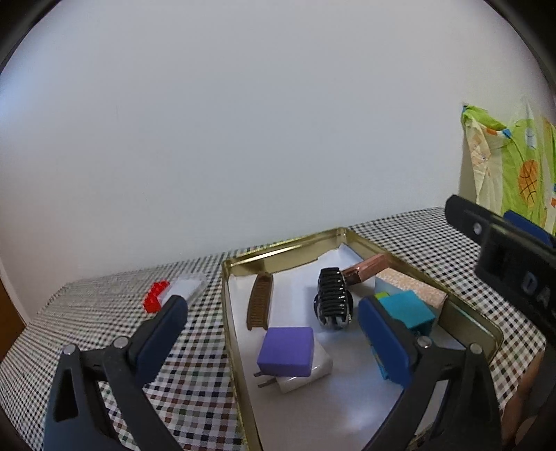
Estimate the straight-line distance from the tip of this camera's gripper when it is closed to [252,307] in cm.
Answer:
11.9

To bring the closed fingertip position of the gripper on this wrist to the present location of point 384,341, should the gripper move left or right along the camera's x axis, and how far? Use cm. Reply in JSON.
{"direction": "right", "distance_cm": 4.8}

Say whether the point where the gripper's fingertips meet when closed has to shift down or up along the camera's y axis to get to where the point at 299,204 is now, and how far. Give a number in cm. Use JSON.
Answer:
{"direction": "up", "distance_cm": 9.5}

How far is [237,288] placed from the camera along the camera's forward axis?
10.86 inches

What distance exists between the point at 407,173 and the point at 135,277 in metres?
0.68

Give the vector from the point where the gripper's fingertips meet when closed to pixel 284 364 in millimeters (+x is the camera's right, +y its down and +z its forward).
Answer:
(10, 59, 2)

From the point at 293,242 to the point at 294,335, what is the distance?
15.8 centimetres

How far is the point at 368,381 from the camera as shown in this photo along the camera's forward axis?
12.5 centimetres

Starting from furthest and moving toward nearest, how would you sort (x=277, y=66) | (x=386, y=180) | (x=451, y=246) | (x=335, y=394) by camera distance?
(x=386, y=180) > (x=277, y=66) > (x=451, y=246) > (x=335, y=394)

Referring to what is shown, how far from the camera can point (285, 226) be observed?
1.435 ft

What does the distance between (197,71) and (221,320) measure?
452 mm

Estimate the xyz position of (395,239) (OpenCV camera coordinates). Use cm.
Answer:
(22.9, 0.9, 34.4)

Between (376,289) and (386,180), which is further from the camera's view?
(386,180)

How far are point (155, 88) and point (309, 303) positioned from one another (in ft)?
1.61

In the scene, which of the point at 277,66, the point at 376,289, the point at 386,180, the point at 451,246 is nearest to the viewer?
the point at 376,289

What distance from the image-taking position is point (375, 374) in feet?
0.42

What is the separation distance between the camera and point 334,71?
1.088 ft

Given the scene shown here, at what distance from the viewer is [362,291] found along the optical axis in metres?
0.23

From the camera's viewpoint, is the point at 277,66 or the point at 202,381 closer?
the point at 202,381

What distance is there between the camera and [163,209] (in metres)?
0.41

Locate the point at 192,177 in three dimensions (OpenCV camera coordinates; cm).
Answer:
(-15.6, -11.3, 39.5)

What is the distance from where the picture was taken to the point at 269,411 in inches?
4.72

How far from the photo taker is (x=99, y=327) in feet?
0.81

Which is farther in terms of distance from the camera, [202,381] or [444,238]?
[444,238]

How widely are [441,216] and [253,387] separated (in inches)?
20.60

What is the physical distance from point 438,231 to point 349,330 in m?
0.31

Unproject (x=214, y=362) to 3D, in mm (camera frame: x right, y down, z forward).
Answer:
(-57, 128, 180)
